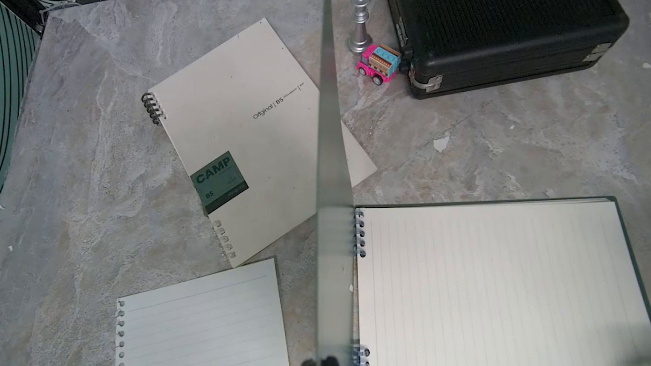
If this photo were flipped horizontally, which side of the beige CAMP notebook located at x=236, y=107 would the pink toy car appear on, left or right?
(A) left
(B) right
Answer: (A)
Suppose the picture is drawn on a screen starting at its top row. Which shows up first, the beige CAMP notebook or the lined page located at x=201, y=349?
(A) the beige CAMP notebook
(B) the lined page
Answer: (A)
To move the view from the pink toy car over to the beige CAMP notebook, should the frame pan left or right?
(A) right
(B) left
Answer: (B)
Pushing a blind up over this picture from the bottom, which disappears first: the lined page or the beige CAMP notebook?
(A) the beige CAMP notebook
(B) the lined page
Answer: (B)
